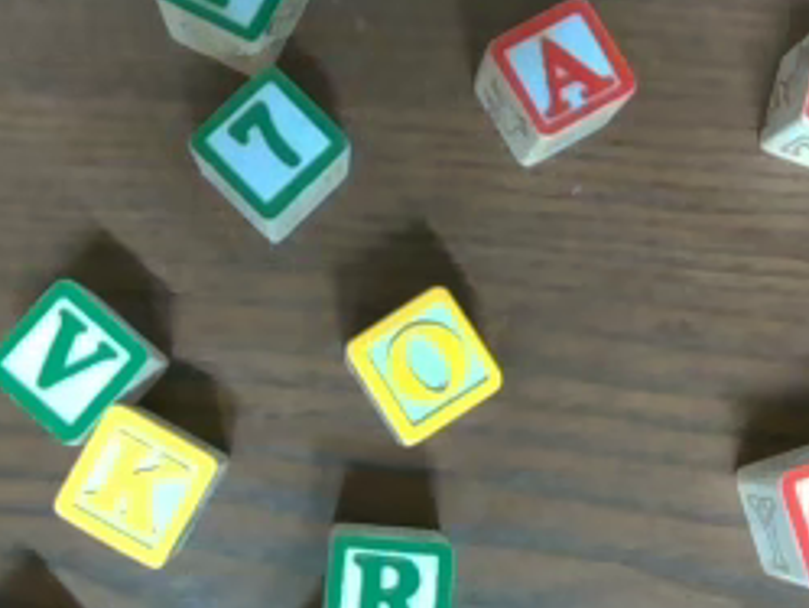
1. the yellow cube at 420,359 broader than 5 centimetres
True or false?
False.
